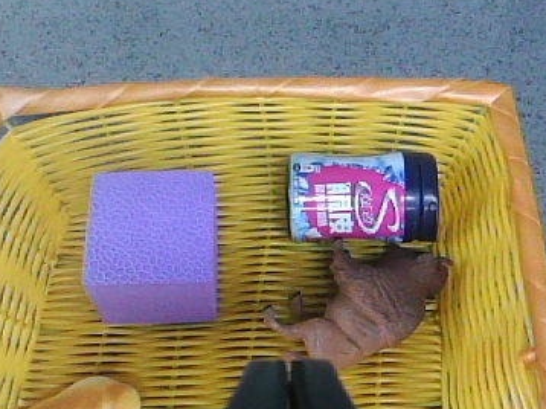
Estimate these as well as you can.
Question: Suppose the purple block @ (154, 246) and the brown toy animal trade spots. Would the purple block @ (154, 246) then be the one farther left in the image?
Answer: no

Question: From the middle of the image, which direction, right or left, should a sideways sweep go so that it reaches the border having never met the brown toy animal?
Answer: left

